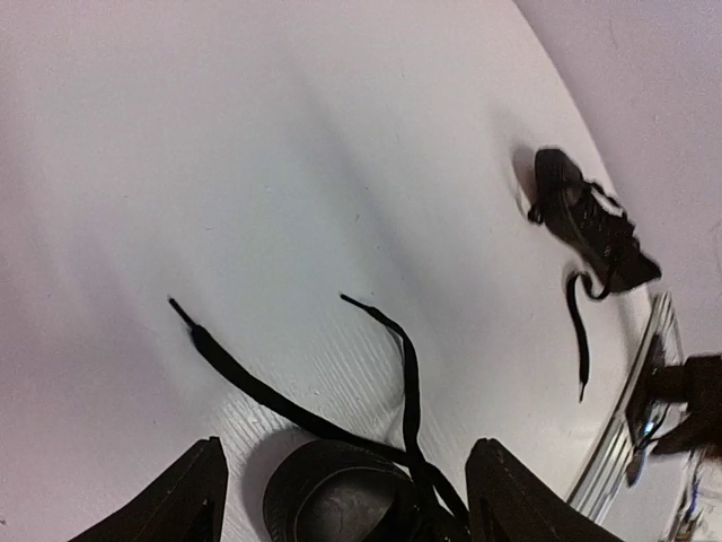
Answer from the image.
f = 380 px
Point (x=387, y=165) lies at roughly 0.266 meters from the camera.
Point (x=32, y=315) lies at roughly 0.140 meters from the camera.
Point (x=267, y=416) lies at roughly 0.193 meters from the camera.
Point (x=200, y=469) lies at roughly 0.078 meters from the camera.
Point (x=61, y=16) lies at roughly 0.161 meters from the camera.
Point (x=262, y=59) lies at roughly 0.230 meters from the camera.
